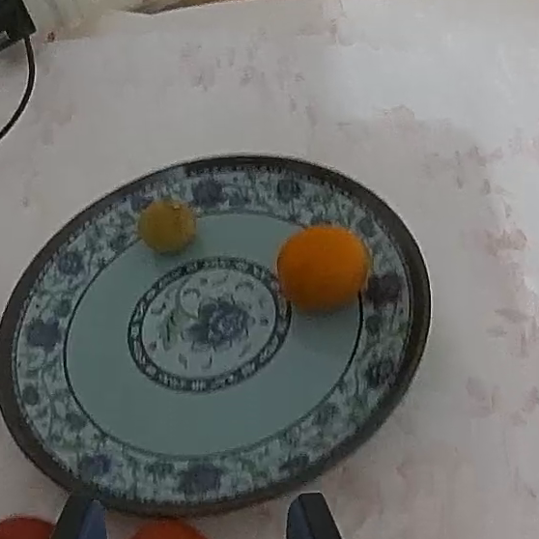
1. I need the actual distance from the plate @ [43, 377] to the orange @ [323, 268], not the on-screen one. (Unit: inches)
4.7 inches
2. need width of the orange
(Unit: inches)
roughly 1.4 inches
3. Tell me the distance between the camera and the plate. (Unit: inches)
Approximately 9.5 inches.
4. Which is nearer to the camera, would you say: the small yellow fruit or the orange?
That would be the orange.
